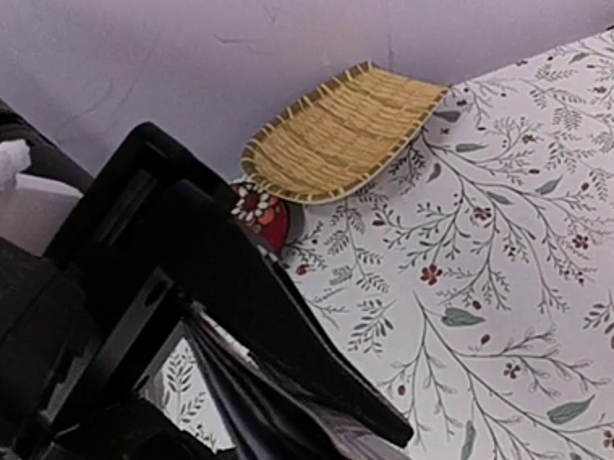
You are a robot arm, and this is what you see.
Which one is closer to the lens, point (x=268, y=365) or point (x=605, y=8), in this image? Point (x=268, y=365) is closer to the camera.
How far back from the lens is point (x=467, y=452) (mm)? No need to be exact. 328 millimetres from the camera.
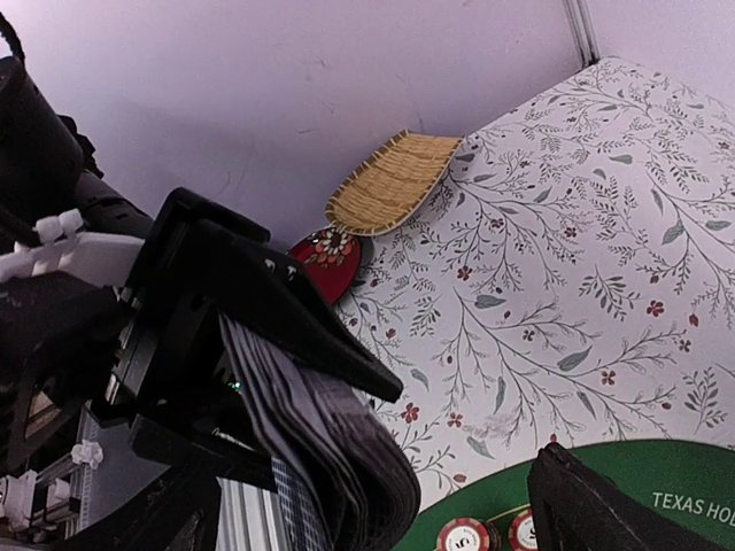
Which one is closer to the lens, point (x=43, y=234) or point (x=225, y=358), in this image? Point (x=43, y=234) is closer to the camera.
How far back from the lens is point (x=263, y=88) (mm)? No need to be exact. 517 millimetres from the camera.
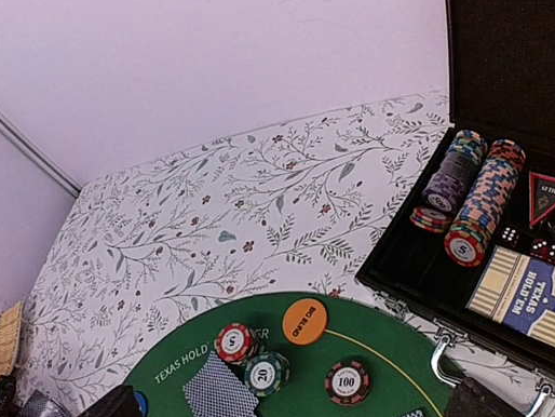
Which one is closer to the lens, point (x=436, y=30) or point (x=73, y=116), in this image? Point (x=436, y=30) is closer to the camera.
How far back from the lens is point (x=168, y=179) (mm)? No need to be exact. 663 millimetres from the camera.
